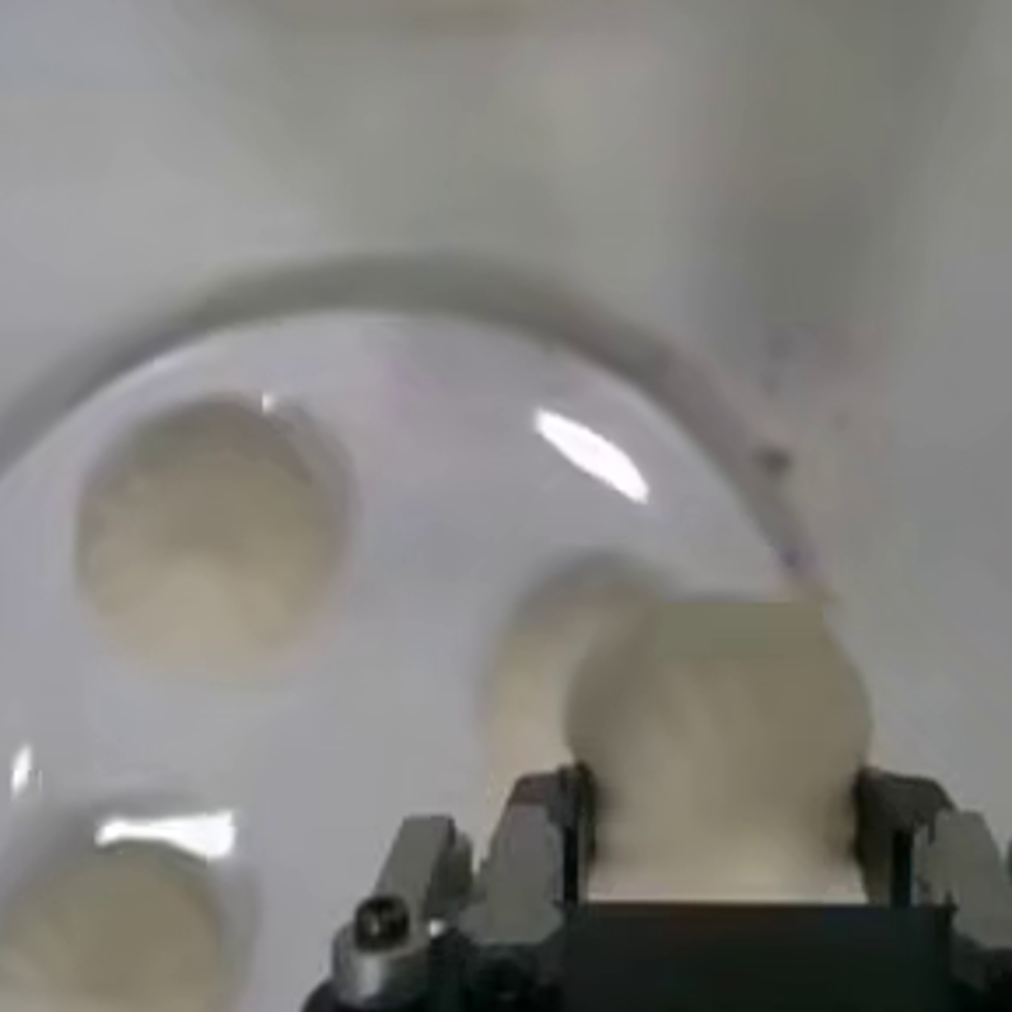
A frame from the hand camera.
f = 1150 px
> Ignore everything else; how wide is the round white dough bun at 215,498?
9.9 cm.
